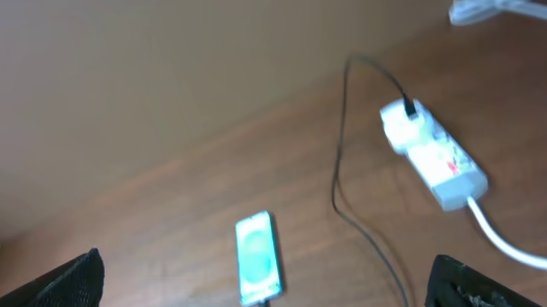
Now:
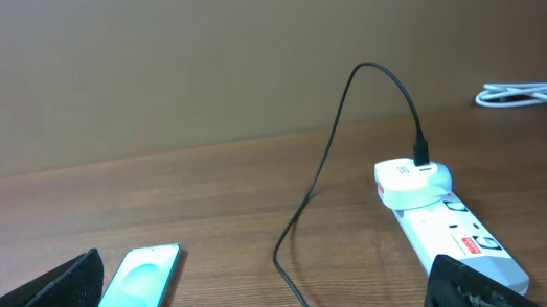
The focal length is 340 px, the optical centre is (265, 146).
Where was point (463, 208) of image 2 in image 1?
[445, 134]
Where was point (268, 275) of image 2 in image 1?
[332, 217]
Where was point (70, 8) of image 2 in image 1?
[104, 61]
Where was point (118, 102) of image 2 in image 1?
[166, 114]
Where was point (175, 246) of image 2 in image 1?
[265, 213]
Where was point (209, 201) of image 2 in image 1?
[270, 172]
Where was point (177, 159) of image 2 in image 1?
[227, 141]
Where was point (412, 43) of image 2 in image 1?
out of view
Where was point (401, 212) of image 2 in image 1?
[405, 149]
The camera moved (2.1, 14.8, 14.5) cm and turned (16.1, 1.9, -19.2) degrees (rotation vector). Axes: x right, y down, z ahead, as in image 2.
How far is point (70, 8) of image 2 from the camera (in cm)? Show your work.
Same point in image 1: (104, 61)
Lens distortion: small
Corrected for the turn = (104, 61) rotated by (-16.1, -1.9, 19.2) degrees = (119, 108)
Disparity in y = 108 - 8 = 100 px
Pixels from centre = 108 - 146 = -38 px
Depth = (focal length * move down - pixels from centre * move ahead) / disparity = (340 * 14.8 - (-38) * 14.5) / 100 = (5032 - (-551)) / 100 = 5583 / 100 = 55.8 cm
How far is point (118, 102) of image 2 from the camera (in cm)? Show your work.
Same point in image 1: (166, 114)
Lens distortion: small
Corrected for the turn = (166, 114) rotated by (-16.1, -1.9, 19.2) degrees = (154, 175)
Disparity in y = 175 - 102 = 73 px
Pixels from centre = 175 - 146 = 29 px
Depth = (focal length * move down - pixels from centre * move ahead) / disparity = (340 * 14.8 - 29 * 14.5) / 73 = (5032 - 420.5) / 73 = 4611.5 / 73 = 63.2 cm
